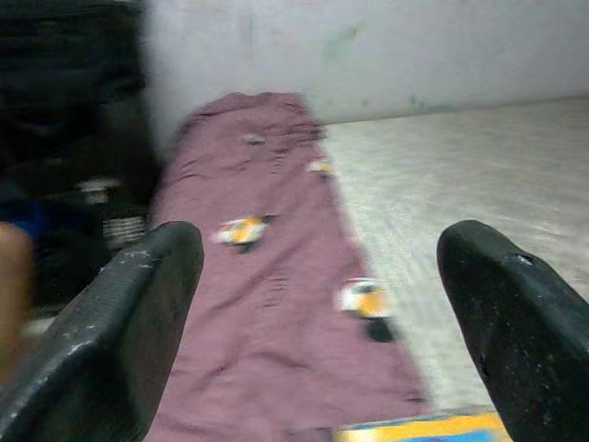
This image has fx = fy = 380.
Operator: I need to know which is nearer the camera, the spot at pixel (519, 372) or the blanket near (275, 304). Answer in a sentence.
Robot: From the camera's viewpoint, the closer of the spot at pixel (519, 372) and the blanket near (275, 304) is the spot at pixel (519, 372).
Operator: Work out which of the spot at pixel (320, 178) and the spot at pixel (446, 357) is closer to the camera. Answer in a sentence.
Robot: Between the spot at pixel (320, 178) and the spot at pixel (446, 357), the one closer to the camera is the spot at pixel (446, 357).
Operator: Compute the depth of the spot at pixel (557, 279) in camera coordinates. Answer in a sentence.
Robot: From the look of it, the spot at pixel (557, 279) is 67 mm from the camera.
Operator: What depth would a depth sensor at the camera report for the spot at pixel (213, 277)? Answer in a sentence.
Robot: Looking through the camera, the spot at pixel (213, 277) is about 654 mm away.
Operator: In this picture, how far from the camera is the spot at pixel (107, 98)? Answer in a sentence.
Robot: The camera depth at the spot at pixel (107, 98) is 906 mm.
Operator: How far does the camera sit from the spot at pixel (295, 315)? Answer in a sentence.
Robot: Relative to the camera, the spot at pixel (295, 315) sits at a depth of 551 mm.
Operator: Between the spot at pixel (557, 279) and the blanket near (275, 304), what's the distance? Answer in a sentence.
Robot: distance from the spot at pixel (557, 279) to the blanket near (275, 304) is roughly 531 mm
